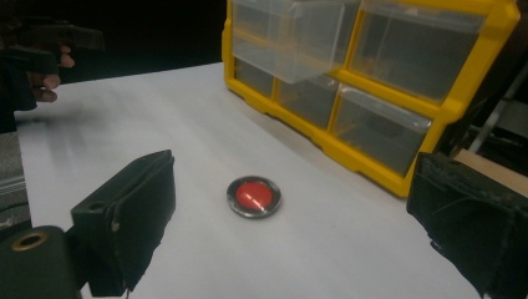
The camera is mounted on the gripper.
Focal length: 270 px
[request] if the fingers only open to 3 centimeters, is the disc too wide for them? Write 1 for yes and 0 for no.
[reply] 1
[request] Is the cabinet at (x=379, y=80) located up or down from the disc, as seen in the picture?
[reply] up
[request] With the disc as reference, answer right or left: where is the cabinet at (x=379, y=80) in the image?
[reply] right
